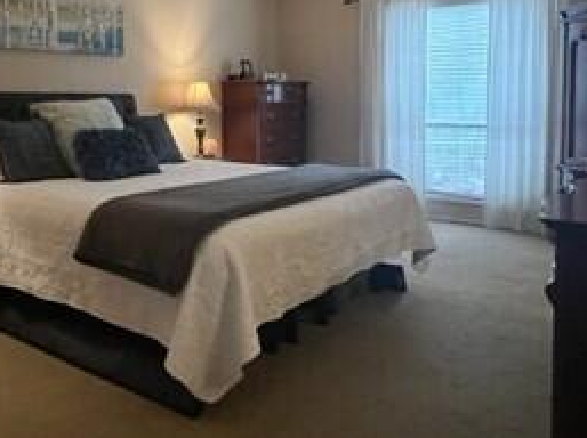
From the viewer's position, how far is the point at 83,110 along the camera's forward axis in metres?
3.57

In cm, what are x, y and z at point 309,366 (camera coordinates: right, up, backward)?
(4, -60, -267)

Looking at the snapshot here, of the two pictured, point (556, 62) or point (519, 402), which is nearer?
point (519, 402)

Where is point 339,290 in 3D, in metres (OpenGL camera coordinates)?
(0.21, -0.36, -3.40)

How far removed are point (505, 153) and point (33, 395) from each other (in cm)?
418

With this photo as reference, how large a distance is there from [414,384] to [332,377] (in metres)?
0.32

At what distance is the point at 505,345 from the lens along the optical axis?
9.83 feet

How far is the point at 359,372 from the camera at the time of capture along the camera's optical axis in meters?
2.63

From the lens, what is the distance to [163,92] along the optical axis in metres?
4.88

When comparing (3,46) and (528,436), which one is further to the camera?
(3,46)

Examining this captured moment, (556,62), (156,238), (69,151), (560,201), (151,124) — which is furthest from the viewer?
(556,62)

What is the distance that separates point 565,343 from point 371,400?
3.17 ft

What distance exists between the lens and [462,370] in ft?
8.92

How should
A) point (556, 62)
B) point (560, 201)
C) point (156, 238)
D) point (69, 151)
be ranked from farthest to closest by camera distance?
point (556, 62) > point (69, 151) > point (156, 238) > point (560, 201)

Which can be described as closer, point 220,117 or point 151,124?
point 151,124

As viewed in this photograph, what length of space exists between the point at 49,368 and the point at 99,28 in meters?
2.68

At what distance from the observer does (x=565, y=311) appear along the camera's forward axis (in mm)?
1594

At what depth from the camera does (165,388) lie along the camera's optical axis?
2.27 metres

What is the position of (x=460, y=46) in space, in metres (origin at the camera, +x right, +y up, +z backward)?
(1.41, 1.54, -5.35)

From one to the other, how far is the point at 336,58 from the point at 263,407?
14.2 feet

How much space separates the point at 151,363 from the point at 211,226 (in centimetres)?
60

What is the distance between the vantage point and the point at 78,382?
2.41 meters

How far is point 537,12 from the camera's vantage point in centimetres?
484
